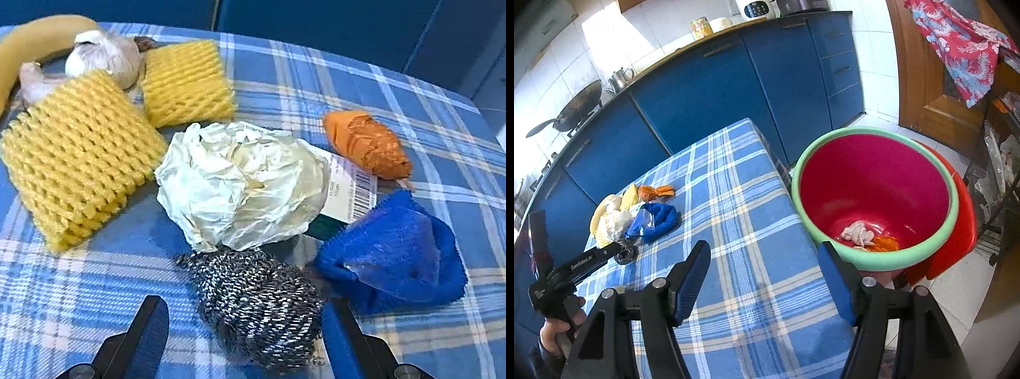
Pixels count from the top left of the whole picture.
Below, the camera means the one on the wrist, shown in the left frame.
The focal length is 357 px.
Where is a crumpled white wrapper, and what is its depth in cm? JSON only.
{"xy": [243, 185], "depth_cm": 12.2}
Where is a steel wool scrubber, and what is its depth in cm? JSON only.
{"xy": [262, 309], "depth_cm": 12.2}
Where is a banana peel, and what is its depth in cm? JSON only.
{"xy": [20, 60], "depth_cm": 20.5}
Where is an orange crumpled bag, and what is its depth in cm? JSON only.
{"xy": [367, 144], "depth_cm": 17.9}
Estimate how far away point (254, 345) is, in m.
0.121
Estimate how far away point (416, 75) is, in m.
0.760
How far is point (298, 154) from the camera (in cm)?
13.1
